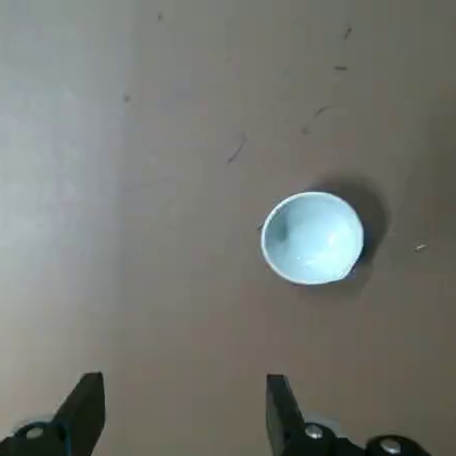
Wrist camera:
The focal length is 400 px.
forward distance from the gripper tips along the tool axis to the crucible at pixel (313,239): 13 cm
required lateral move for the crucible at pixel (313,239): Right
